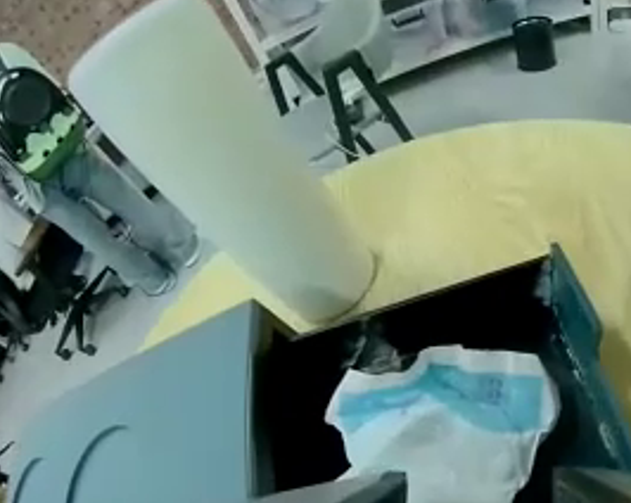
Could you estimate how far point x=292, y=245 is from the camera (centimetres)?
17.8 cm
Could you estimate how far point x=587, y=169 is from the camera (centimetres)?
18.8 cm
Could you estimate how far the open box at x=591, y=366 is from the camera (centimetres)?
9.8 cm
